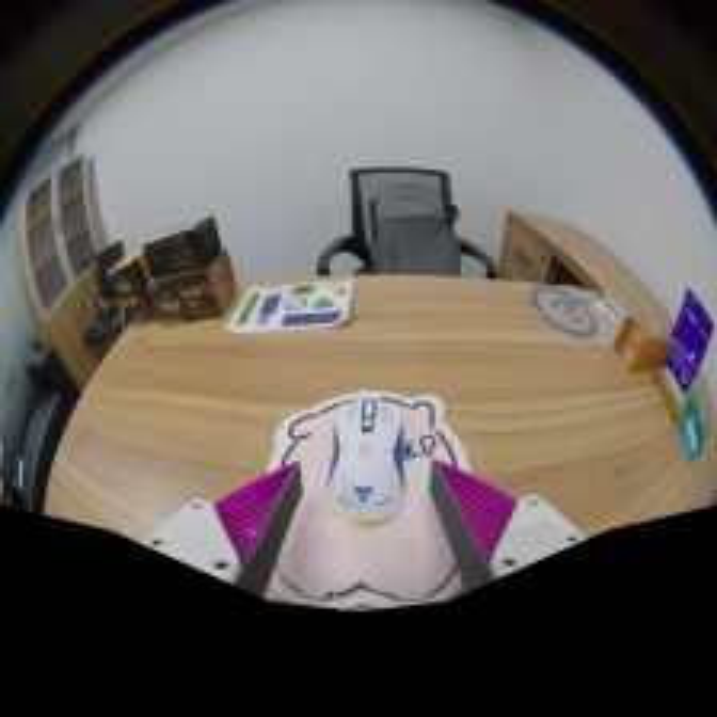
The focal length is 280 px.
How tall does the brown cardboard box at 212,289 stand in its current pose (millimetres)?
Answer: 91 millimetres.
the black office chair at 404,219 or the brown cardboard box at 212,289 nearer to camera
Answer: The brown cardboard box.
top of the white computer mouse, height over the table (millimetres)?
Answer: 42 millimetres.
